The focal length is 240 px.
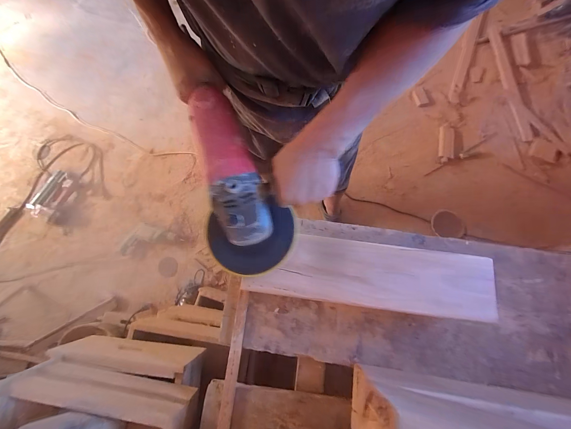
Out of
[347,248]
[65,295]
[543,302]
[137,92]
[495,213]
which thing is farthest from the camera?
[137,92]

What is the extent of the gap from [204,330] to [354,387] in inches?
21.08

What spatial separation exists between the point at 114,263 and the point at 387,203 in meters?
1.50

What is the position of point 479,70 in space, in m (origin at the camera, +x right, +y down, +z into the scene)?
(1.361, -1.012, 1.689)

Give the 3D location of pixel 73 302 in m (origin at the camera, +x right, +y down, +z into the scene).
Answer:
(-1.009, 0.420, 1.146)

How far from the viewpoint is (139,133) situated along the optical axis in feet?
4.71

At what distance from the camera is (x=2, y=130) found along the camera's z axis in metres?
1.35

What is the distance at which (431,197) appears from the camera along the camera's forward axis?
4.395 ft

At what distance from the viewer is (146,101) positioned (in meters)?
1.49

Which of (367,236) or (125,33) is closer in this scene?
(367,236)

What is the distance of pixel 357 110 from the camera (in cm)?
30.5

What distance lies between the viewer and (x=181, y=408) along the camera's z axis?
0.48 m

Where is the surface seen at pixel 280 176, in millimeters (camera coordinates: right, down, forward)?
(-8, -57, 362)

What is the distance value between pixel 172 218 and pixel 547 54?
109.16 inches

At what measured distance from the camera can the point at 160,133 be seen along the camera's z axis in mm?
1421

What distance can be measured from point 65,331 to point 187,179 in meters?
0.85

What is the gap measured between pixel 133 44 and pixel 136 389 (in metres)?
1.94

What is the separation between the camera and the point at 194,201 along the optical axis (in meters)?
1.32

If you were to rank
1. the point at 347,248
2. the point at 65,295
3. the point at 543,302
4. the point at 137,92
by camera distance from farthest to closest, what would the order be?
the point at 137,92
the point at 65,295
the point at 543,302
the point at 347,248

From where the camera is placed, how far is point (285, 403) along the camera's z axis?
48.4 centimetres

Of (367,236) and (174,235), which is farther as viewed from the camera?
(174,235)

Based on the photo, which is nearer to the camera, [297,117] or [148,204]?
[297,117]

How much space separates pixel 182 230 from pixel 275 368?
81.4 cm
